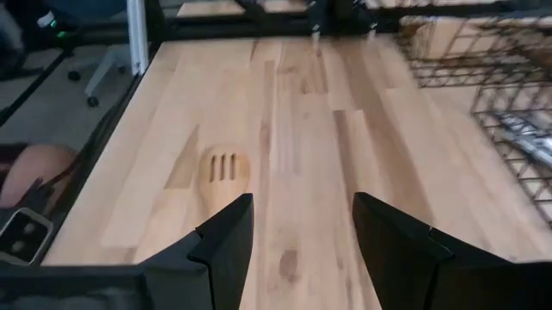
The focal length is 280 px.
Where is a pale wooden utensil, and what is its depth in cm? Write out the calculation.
Position in the image: (222, 177)
Edge pixels: (198, 180), (248, 180)
Span in pixels = 248 − 198 = 50 px
Real span ≈ 6.1 cm
Distance = focal length × real span ÷ span in pixels = 280 × 6.1 ÷ 50 = 34.2 cm
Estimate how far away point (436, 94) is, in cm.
42.0
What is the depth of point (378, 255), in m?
0.084
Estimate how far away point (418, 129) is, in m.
0.375
